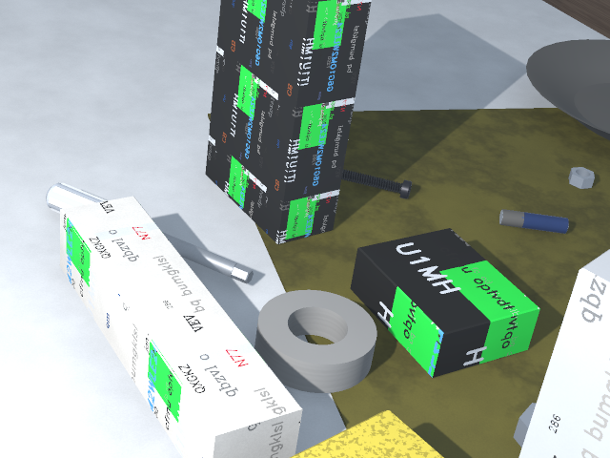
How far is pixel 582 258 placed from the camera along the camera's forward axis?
69.0 cm

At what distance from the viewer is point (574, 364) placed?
14.51 inches

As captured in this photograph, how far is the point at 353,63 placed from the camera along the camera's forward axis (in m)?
0.614

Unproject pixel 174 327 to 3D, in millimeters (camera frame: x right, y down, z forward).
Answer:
(-63, 48, 518)

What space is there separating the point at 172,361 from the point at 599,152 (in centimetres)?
44.9

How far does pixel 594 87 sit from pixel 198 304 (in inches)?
20.06

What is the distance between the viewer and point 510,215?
2.315ft

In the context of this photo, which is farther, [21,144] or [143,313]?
[21,144]

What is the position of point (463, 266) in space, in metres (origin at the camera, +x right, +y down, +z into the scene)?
(0.090, 0.021, 0.608)

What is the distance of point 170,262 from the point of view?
0.563m

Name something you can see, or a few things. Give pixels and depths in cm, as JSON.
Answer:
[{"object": "nut", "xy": [581, 177], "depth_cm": 76.4}, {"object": "battery", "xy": [534, 221], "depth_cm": 70.6}]

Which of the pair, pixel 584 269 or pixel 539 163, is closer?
pixel 584 269

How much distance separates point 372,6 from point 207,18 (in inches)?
6.77

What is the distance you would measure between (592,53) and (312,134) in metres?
0.415

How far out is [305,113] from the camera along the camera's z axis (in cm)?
61.3

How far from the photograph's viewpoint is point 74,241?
1.907 feet

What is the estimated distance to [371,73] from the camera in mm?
896

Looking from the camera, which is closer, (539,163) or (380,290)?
(380,290)
